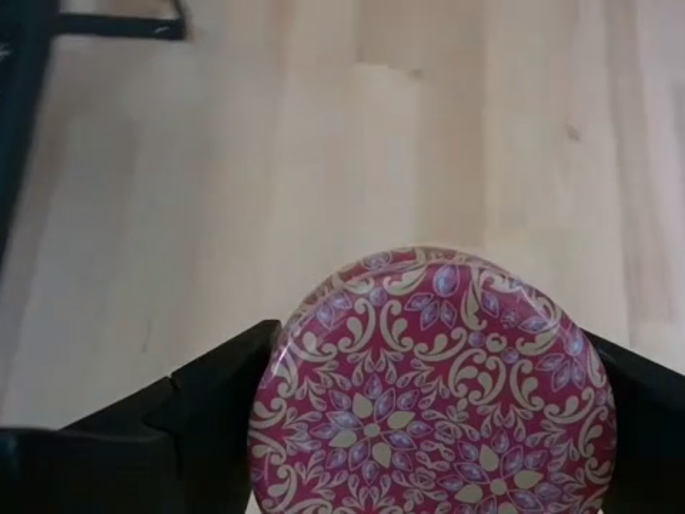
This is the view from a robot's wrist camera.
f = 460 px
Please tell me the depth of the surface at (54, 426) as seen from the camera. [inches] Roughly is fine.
11 inches
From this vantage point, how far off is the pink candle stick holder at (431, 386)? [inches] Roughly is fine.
3 inches
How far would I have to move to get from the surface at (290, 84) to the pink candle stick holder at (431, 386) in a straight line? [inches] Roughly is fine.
12 inches
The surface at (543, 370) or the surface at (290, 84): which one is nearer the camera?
The surface at (543, 370)
